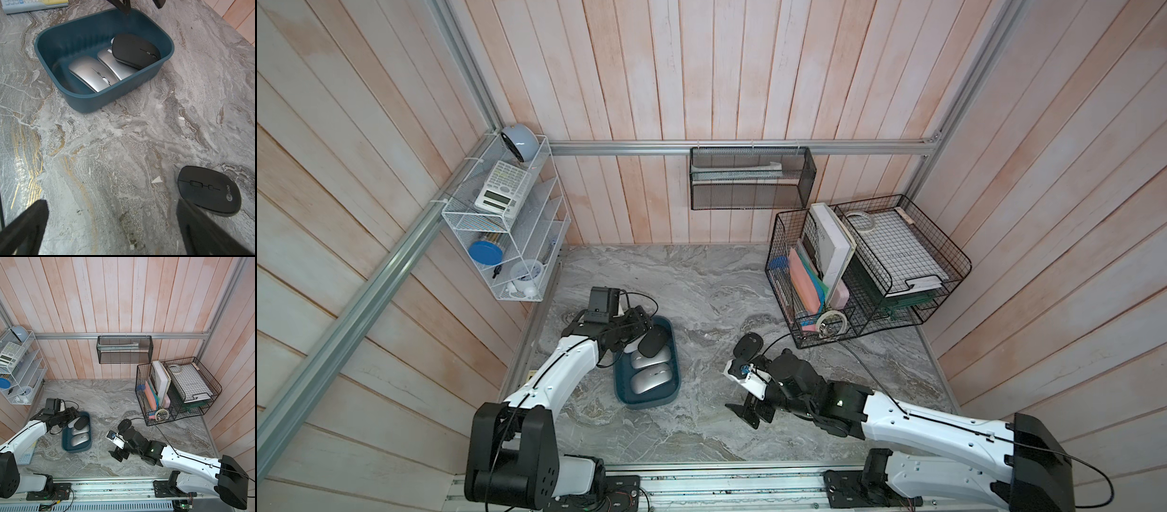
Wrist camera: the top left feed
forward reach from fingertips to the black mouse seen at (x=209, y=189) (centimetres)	8.9
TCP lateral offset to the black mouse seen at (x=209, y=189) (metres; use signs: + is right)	+0.141
